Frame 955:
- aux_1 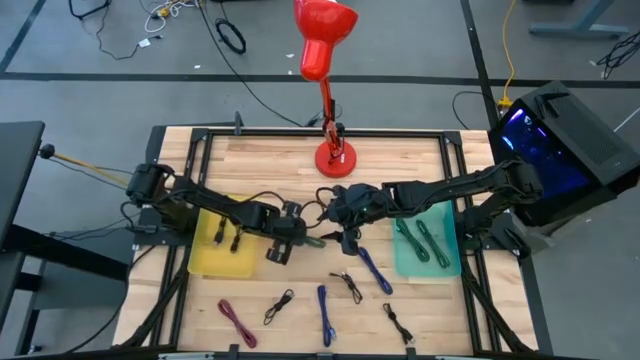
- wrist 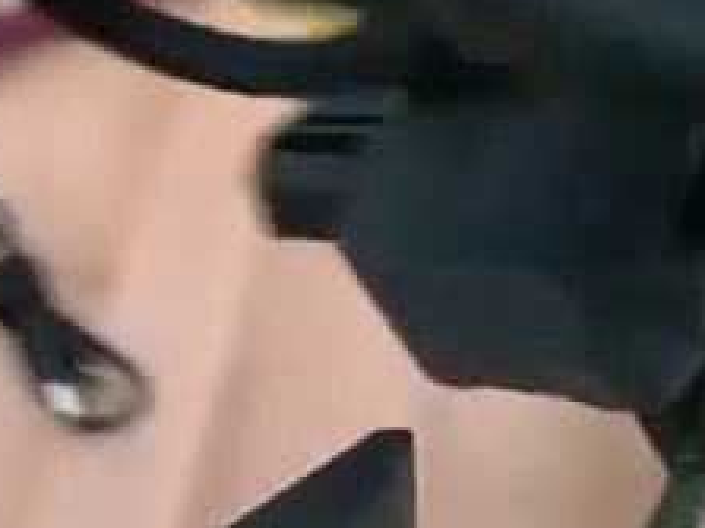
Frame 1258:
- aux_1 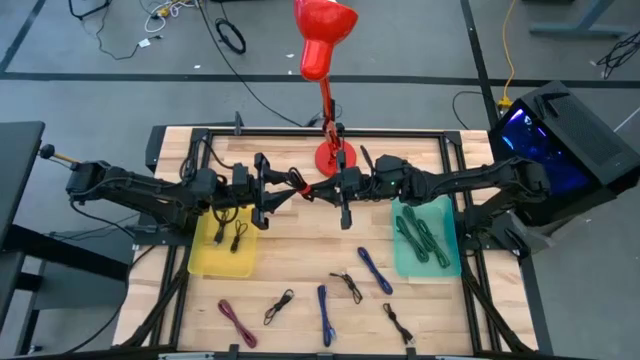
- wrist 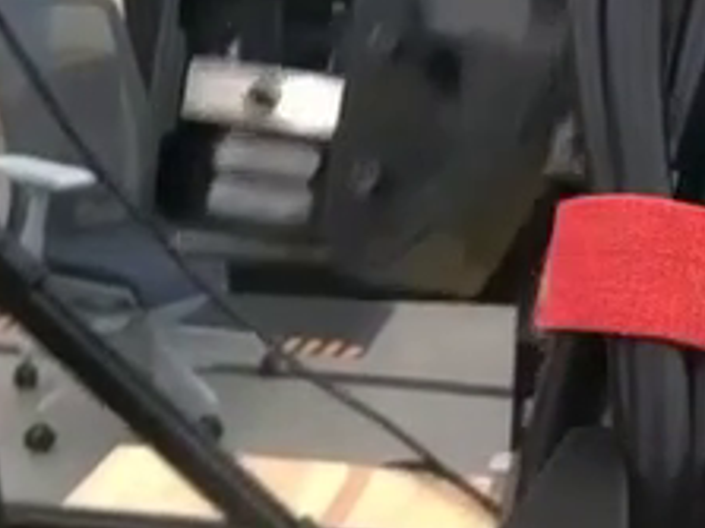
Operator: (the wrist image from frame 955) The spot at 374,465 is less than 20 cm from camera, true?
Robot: Yes.
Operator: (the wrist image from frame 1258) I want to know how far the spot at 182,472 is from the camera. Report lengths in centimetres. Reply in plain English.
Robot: It's about 57.3 cm away.
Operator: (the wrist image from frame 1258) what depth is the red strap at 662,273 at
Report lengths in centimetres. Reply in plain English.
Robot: It's about 9.2 cm away.
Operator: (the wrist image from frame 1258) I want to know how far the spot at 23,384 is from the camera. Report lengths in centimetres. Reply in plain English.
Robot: Close to 275.7 cm.
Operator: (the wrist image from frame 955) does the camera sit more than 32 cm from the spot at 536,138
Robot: No.
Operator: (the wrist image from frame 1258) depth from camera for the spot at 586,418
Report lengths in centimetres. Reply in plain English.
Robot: About 10.3 cm from the camera.
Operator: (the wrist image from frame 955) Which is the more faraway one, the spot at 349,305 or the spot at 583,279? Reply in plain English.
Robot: The spot at 349,305.
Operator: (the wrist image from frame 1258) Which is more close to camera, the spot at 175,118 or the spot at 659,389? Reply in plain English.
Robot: The spot at 659,389 is the nearer one.
